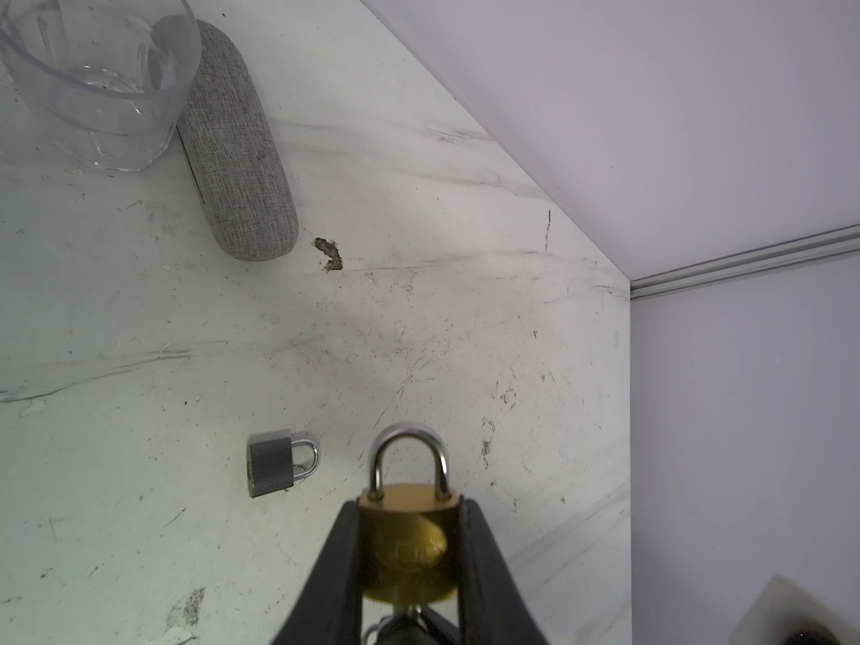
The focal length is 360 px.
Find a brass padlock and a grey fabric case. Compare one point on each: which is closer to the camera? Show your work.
Brass padlock: at (408, 514), depth ~ 7.3 cm
Grey fabric case: at (222, 126), depth ~ 24.3 cm
Comparison: 7.3 < 24.3
Closer: brass padlock
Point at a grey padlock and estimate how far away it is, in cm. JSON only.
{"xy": [272, 468], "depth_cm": 24.9}
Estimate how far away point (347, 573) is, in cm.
6.0
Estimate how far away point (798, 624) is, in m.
0.096
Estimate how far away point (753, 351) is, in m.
0.581
